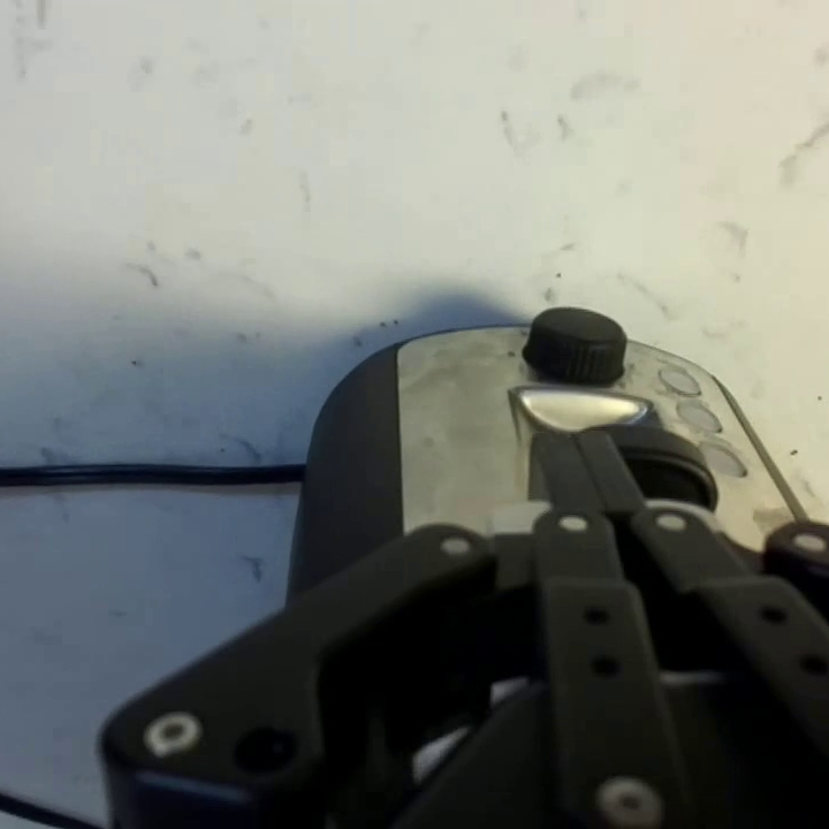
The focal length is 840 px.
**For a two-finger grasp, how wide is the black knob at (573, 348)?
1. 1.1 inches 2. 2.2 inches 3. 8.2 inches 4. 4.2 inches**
1.

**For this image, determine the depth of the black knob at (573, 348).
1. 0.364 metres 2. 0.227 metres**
2.

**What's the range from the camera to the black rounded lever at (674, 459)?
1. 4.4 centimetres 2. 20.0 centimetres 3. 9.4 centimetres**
2.

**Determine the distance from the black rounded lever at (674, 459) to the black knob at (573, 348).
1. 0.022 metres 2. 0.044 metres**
2.

